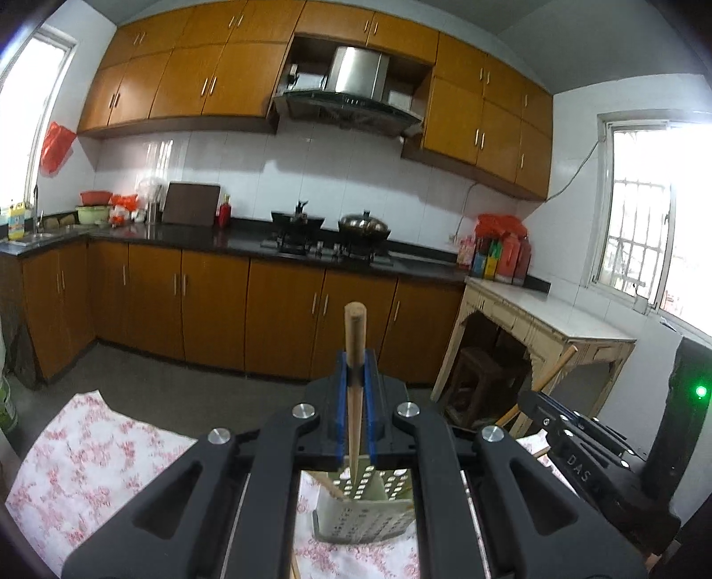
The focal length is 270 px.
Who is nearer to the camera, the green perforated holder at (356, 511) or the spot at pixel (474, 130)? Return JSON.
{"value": "green perforated holder at (356, 511)"}
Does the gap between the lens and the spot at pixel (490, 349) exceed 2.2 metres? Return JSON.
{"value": false}
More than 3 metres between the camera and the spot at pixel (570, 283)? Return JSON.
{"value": false}
